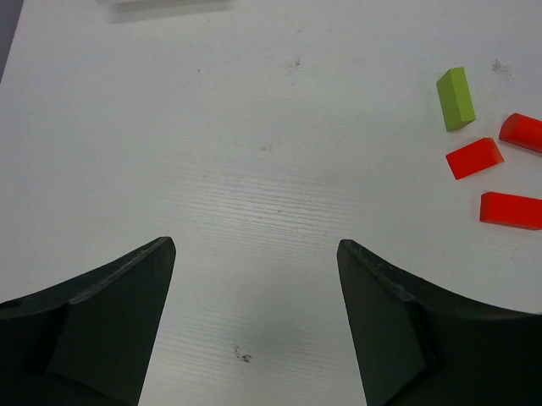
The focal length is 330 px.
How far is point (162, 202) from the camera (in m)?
0.303
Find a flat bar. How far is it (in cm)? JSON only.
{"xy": [511, 211], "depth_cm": 28.0}
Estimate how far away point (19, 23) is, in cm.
33.6
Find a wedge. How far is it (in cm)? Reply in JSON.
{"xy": [474, 159], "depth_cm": 28.8}
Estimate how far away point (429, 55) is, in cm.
31.4
